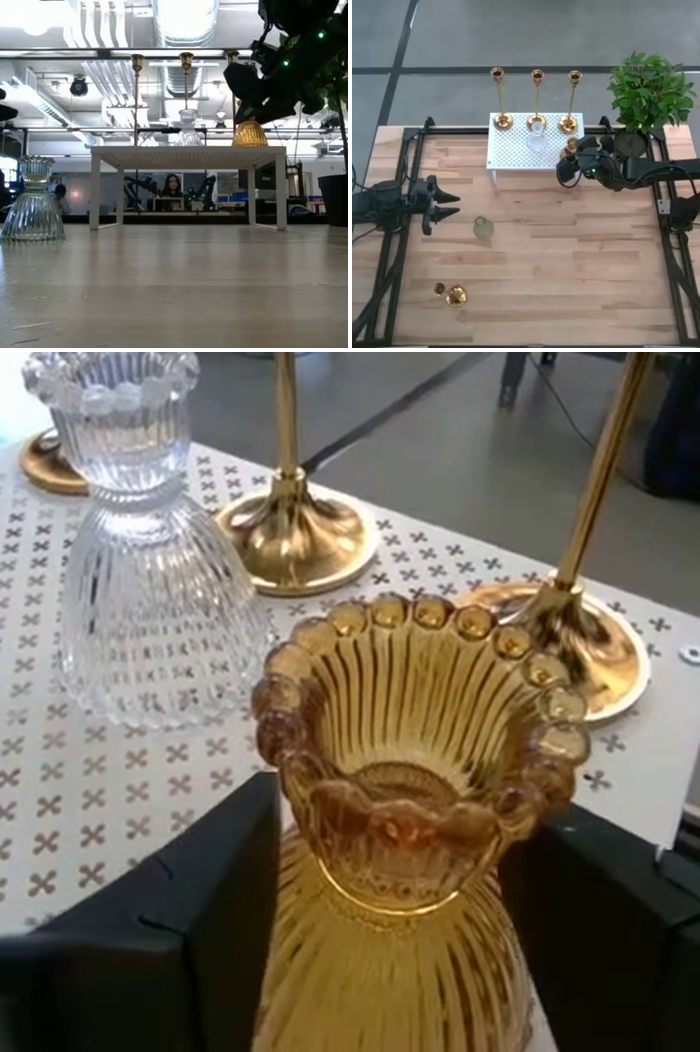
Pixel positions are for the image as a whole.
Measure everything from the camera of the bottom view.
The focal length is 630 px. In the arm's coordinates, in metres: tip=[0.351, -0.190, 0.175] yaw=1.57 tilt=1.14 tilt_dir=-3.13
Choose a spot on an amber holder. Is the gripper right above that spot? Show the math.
Amber holder: at (413, 837)
Spot straight below the gripper: (399, 802)
Gap right in the picture: about -0.002 m
Gap up in the picture: about -0.025 m
Picture right, in the arm's axes = (cos(yaw), sin(yaw)) = (cos(1.57), sin(1.57)) = (0.001, 1.000)
Picture up, in the arm's axes = (-sin(yaw), cos(yaw)) = (-1.000, 0.001)
Move = gap right * picture right + gap up * picture up = -0.002 * (0.001, 1.000) + (-0.025) * (-1.000, 0.001) = (0.025, -0.002) m
Target = tip + move = (0.351, -0.190) + (0.025, -0.002) = (0.376, -0.192) m
Length of the move = sqrt(0.025^2 + (-0.002)^2) = 0.025 m
Lined up (within 0.02 m)? 0.025 >= 0.02, so no
